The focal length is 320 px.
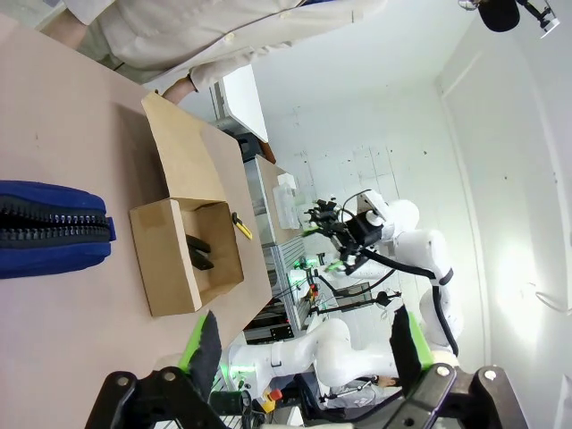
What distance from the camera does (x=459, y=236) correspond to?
127.99 inches

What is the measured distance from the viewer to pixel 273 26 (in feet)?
1.988

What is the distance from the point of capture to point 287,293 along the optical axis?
190.1 cm

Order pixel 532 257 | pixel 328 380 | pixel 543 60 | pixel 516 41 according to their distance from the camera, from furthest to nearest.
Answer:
pixel 532 257
pixel 516 41
pixel 543 60
pixel 328 380

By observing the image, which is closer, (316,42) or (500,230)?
(316,42)

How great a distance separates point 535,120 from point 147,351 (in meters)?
2.356

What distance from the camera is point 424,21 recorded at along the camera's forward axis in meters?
1.944

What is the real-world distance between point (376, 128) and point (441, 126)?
752 mm

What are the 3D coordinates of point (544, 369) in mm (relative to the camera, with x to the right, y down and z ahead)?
(2137, 1239, 1840)

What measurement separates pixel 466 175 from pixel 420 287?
1.338 m

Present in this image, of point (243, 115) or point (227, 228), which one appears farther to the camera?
point (243, 115)

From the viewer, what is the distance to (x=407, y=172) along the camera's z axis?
329.5cm

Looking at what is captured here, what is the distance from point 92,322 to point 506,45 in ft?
8.330

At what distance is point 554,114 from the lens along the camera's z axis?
139.2 centimetres

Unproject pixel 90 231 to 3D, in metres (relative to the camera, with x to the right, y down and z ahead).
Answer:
(-0.240, 0.015, 0.349)

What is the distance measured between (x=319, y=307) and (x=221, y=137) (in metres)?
1.853

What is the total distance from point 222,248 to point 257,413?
65.0 cm

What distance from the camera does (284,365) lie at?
94.3 cm

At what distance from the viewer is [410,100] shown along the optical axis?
3.217 meters

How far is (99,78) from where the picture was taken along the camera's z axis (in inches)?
18.12

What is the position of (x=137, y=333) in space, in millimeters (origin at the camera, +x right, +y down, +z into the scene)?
(-231, 177, 446)

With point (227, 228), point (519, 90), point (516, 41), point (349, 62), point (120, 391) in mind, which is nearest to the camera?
point (120, 391)

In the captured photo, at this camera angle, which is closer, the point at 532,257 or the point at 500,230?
the point at 532,257
